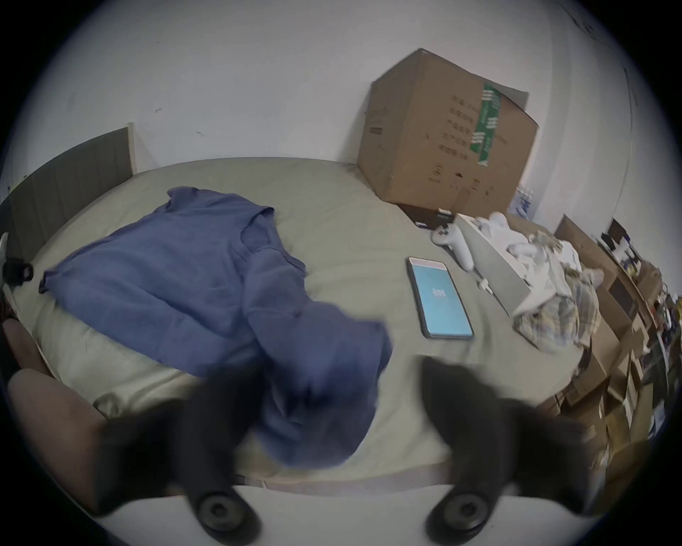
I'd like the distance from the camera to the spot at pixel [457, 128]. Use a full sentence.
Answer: In camera coordinates, the spot at pixel [457, 128] has a depth of 42.5 centimetres.
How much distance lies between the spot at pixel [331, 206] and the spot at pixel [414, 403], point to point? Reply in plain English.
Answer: Straight-line distance, the spot at pixel [331, 206] to the spot at pixel [414, 403]: 43.3 centimetres.
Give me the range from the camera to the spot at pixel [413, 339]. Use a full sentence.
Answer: In camera coordinates, the spot at pixel [413, 339] has a depth of 22.0 centimetres.
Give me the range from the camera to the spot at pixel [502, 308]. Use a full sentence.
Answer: The spot at pixel [502, 308] appears at a camera distance of 28.3 centimetres.
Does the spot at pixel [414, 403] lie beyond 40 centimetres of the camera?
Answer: Nope
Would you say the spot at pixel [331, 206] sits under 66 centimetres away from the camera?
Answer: Yep
